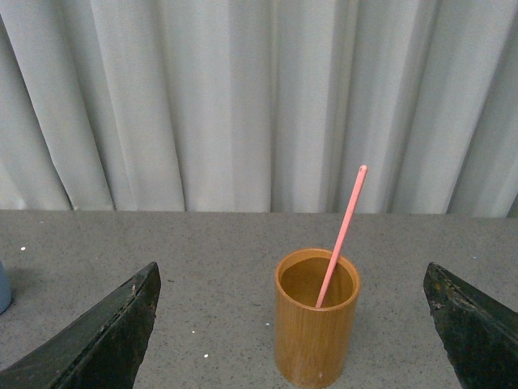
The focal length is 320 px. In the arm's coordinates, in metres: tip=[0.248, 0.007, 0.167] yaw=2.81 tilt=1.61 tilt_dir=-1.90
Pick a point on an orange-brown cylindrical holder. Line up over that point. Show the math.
Orange-brown cylindrical holder: pixel (312, 335)
Going straight down, the gripper lands: below the picture
Gap right in the picture ≈ 0.034 m
Gap up in the picture ≈ 0.123 m
Picture right, in the arm's axes = (cos(yaw), sin(yaw)) = (cos(2.81), sin(2.81)) = (-0.946, 0.326)
Picture up, in the arm's axes = (-sin(yaw), cos(yaw)) = (-0.326, -0.946)
Move = gap right × picture right + gap up × picture up = 0.034 × (-0.946, 0.326) + 0.123 × (-0.326, -0.946) = (-0.072, -0.105) m
New position = tip + move = (0.248, 0.007) + (-0.072, -0.105) = (0.176, -0.098) m
Distance to move = √((-0.072)² + (-0.105)²) = 0.127 m
Lined up before the move (within 0.02 m)? 0.127 ≥ 0.02, so no
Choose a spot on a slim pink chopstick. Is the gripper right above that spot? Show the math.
Slim pink chopstick: pixel (360, 178)
Going straight down, the gripper lands: below the picture
Gap right in the picture ≈ 0.076 m
Gap up in the picture ≈ 0.174 m
Picture right, in the arm's axes = (cos(yaw), sin(yaw)) = (cos(2.81), sin(2.81)) = (-0.946, 0.326)
Picture up, in the arm's axes = (-sin(yaw), cos(yaw)) = (-0.326, -0.946)
Move = gap right × picture right + gap up × picture up = 0.076 × (-0.946, 0.326) + 0.174 × (-0.326, -0.946) = (-0.129, -0.140) m
New position = tip + move = (0.248, 0.007) + (-0.129, -0.140) = (0.119, -0.133) m
Distance to move = √((-0.129)² + (-0.140)²) = 0.190 m
Lined up (within 0.02 m)? 0.190 ≥ 0.02, so no
